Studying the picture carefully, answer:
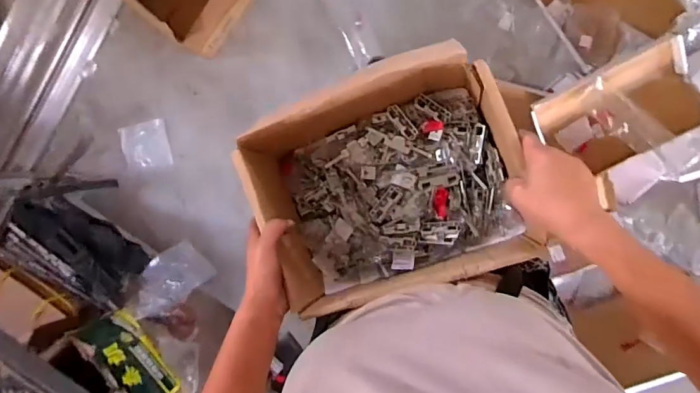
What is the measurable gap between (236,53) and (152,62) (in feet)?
1.459

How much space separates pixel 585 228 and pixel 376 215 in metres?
0.272

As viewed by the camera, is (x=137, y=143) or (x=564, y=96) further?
(x=137, y=143)

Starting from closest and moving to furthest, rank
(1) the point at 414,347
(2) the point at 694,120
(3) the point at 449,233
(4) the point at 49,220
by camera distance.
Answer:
(1) the point at 414,347 → (3) the point at 449,233 → (2) the point at 694,120 → (4) the point at 49,220

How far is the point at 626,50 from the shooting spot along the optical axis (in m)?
1.335

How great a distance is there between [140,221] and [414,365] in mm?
1451

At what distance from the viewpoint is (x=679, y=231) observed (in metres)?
1.409

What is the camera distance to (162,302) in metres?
1.534

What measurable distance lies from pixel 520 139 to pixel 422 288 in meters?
0.196

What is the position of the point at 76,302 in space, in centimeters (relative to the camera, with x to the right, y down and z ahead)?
(-88.8, 34.6, 149.1)

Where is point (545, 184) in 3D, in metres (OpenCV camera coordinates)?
(0.196, -0.012, 0.461)

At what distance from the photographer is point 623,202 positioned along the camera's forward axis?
1396mm

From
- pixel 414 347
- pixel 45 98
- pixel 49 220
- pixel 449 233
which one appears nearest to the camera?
pixel 414 347

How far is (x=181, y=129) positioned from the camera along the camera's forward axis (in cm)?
155.0

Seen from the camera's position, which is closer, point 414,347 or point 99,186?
point 414,347

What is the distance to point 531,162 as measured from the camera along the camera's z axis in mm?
472

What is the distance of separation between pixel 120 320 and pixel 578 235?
1446mm

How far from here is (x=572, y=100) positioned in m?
1.329

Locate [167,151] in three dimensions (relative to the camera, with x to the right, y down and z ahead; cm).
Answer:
(-63.8, -15.6, 160.6)

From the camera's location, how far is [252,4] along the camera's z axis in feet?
4.717

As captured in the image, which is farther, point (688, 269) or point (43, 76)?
point (43, 76)

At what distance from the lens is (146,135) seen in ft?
5.241

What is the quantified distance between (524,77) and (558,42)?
15.9cm
